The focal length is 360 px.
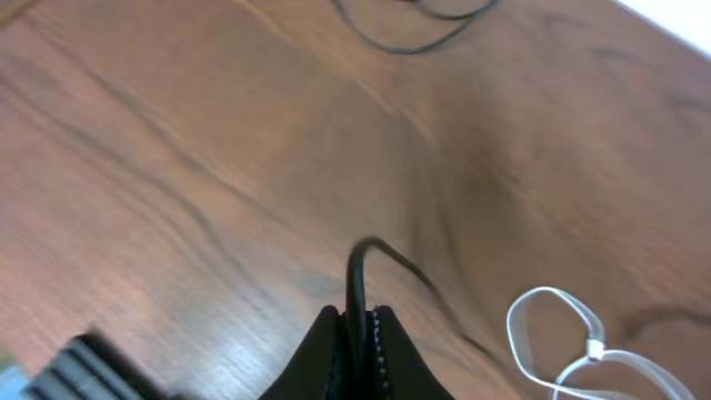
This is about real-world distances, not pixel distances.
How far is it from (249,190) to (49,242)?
0.214 metres

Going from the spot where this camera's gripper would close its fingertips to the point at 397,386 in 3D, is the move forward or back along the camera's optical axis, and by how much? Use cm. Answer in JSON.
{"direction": "back", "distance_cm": 3.6}

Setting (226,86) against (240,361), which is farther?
(226,86)

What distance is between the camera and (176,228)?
1.269 feet

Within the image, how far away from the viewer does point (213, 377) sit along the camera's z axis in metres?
0.351

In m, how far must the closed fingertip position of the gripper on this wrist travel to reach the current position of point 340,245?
0.296

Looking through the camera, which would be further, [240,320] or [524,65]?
[524,65]

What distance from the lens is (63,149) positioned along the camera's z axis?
40.4 cm

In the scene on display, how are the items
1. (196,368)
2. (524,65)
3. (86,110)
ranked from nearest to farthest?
(196,368), (86,110), (524,65)

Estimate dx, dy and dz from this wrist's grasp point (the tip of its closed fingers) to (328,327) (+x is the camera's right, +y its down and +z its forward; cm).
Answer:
(-0.6, -0.6, -1.6)

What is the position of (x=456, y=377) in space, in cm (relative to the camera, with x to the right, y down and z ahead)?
(9.8, 17.8, 36.1)

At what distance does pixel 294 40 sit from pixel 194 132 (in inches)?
6.68

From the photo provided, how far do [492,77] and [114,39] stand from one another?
18.71 inches

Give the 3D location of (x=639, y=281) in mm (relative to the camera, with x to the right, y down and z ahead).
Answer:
(311, 90, 395)

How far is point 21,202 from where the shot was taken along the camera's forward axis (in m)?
0.386

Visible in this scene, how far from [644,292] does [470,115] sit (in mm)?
276

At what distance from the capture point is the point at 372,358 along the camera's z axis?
8.0 centimetres

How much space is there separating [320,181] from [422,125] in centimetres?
14.1

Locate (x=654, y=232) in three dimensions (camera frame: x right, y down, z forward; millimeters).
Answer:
(342, 37, 411)

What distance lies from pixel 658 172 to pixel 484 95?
0.228 metres

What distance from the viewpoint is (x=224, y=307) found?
1.208 feet

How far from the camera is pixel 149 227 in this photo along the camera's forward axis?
0.386m

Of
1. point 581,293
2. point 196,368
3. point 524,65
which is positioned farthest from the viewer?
point 524,65

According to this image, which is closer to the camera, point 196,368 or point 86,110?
point 196,368

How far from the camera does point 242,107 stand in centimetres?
42.8

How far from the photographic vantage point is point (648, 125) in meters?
0.449

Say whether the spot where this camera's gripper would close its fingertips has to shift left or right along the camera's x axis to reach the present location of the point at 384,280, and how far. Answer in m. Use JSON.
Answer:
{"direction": "right", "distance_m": 0.029}
